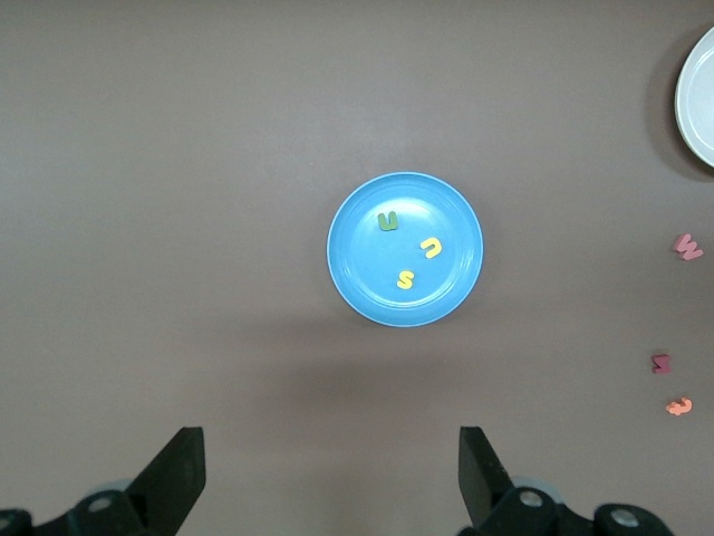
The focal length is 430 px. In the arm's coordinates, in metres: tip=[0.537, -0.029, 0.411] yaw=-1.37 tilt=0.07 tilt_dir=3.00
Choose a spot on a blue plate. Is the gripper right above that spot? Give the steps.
Blue plate: pixel (357, 279)
Where the gripper would land: (360, 271)
Offset right in the picture ~ -0.004 m
Offset up in the picture ~ -0.009 m
Picture right, in the arm's axes = (cos(yaw), sin(yaw)) = (cos(-1.37), sin(-1.37)) = (0.199, -0.980)
Picture up, in the arm's axes = (-sin(yaw), cos(yaw)) = (0.980, 0.199)
Move = offset right * picture right + offset up * picture up = -0.004 * (0.199, -0.980) + (-0.009) * (0.980, 0.199) = (-0.010, 0.002) m
Goal = tip + move = (0.537, -0.029) + (-0.010, 0.002) = (0.527, -0.027) m
Length of the move = sqrt((-0.010)**2 + 0.002**2) = 0.010 m
Lined up (within 0.02 m)? 0.010 < 0.02, so yes
